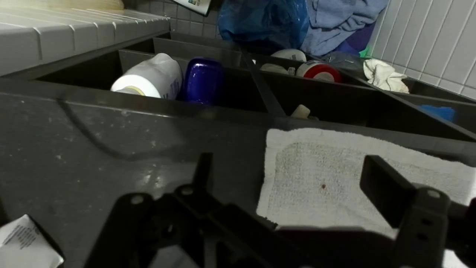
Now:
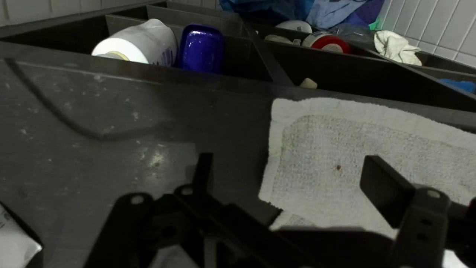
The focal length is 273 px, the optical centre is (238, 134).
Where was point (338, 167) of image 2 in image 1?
[323, 186]
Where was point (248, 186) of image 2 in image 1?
[247, 203]
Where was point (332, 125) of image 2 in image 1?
[317, 151]
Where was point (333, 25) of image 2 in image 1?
[325, 52]
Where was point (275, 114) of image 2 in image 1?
[269, 141]
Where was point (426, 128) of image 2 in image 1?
[396, 153]
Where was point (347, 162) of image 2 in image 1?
[331, 182]
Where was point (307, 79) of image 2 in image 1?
[300, 106]
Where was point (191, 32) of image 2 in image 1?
[195, 65]
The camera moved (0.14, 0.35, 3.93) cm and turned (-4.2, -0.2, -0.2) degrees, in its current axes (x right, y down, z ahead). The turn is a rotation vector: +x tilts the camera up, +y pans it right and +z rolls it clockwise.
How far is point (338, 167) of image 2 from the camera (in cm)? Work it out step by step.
Same point in image 1: (323, 186)
Lens distortion: small
Corrected for the turn = (323, 186) rotated by (4.2, 0.2, 0.2) degrees = (323, 166)
Parallax in x = 323 − 338 = -15 px
Pixels from centre = 323 − 238 = 85 px
Depth = (focal length × move right − pixels from centre × move ahead) ÷ parallax = (273 × 0.14 − 85 × 3.93) ÷ (-15) = (38.22 − 334.05) ÷ (-15) = -295.83 ÷ (-15) = 19.7 cm
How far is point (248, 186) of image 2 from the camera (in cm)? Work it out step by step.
Same point in image 1: (247, 203)
Lens distortion: small
Corrected for the turn = (247, 203) rotated by (4.2, 0.2, 0.2) degrees = (248, 182)
Parallax in y = 182 − 186 = -4 px, too small to triangulate
Depth ≈ 22.6 cm
